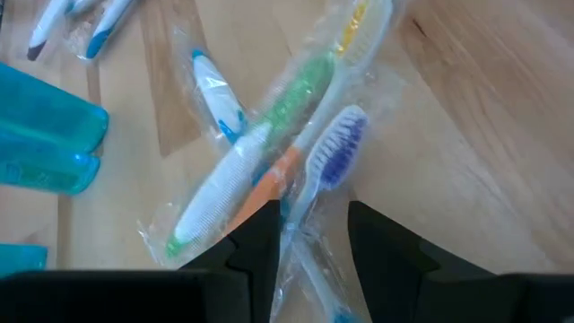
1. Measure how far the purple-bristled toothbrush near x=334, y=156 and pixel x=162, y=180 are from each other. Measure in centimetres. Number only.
10
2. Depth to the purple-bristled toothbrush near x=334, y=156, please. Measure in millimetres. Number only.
115
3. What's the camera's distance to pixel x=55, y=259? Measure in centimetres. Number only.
17
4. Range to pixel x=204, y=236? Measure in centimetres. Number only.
13
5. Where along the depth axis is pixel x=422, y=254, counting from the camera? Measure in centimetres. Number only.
7
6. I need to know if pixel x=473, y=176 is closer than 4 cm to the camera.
no
